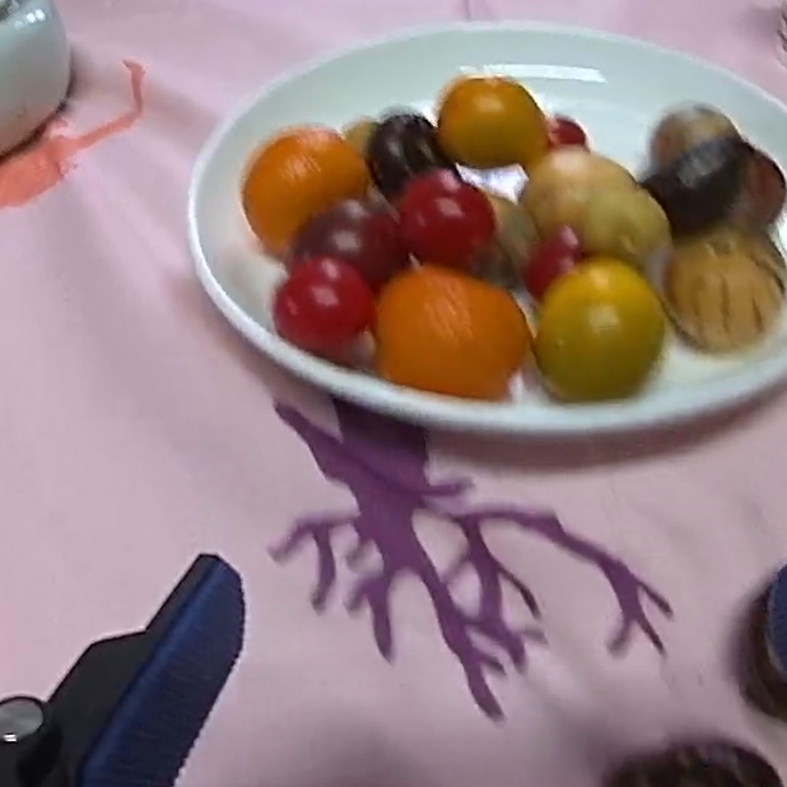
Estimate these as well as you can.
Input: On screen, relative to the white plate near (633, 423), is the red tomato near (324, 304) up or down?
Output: up
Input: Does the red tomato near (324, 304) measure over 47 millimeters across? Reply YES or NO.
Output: NO
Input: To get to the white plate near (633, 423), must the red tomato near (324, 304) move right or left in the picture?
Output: right
